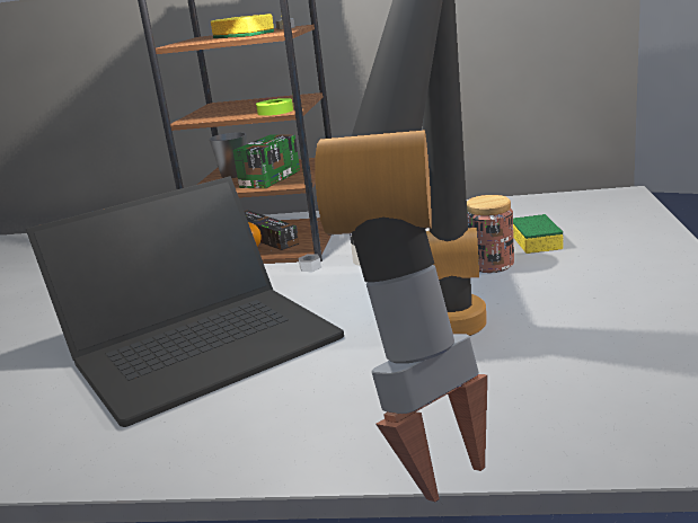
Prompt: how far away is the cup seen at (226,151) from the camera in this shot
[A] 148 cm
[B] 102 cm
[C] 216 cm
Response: A

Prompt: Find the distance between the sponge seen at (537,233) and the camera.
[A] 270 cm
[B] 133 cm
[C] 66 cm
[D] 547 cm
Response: B

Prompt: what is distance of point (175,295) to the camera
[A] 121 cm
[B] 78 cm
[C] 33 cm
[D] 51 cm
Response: A

